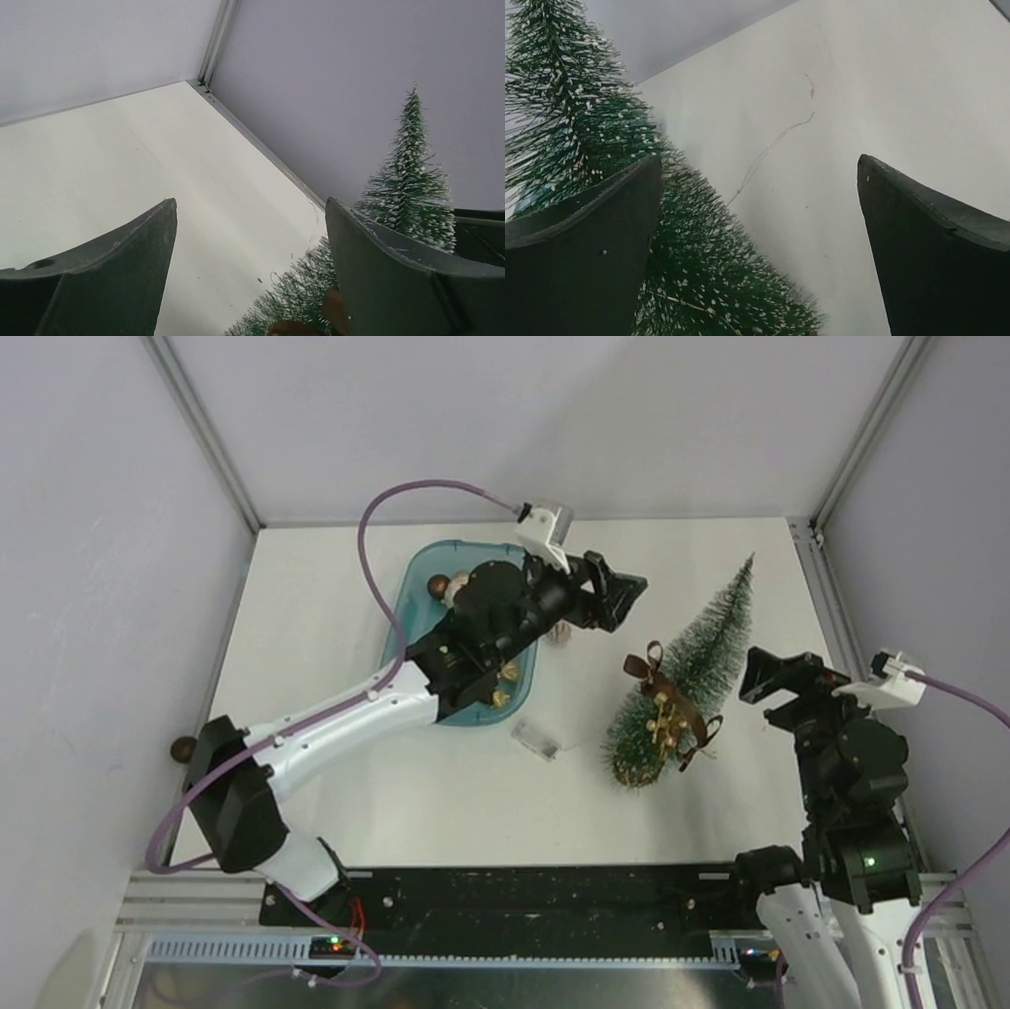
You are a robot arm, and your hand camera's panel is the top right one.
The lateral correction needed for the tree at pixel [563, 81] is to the left.
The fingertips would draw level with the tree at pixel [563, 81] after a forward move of 3 centimeters.
